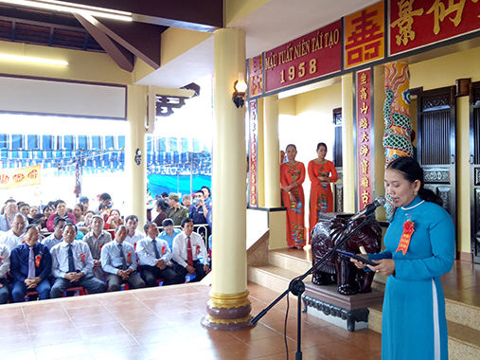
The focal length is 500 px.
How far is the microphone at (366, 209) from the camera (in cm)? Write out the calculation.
Edge pixels: (351, 220), (383, 196)
True size across the line of sight ≈ 17.4 cm
Size in the image = √((383 - 351)² + (220 - 196)²) = 40 px
Depth = focal length · true size / size in the image = 500 · 17.4 / 40 = 217.5 cm
